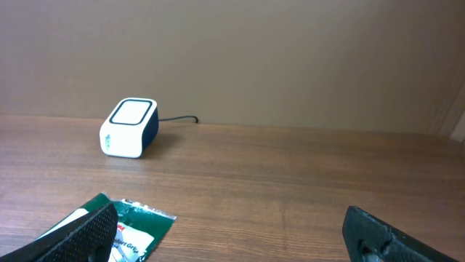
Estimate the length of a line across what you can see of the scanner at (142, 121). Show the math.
Actual size: about 11.2 cm
Opposite edges: (128, 97), (153, 139)
Size in pixels = sqrt((153 - 128)^2 + (139 - 97)^2) = 49 px
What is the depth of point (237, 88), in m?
0.597
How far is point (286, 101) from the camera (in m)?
0.606
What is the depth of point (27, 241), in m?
0.292
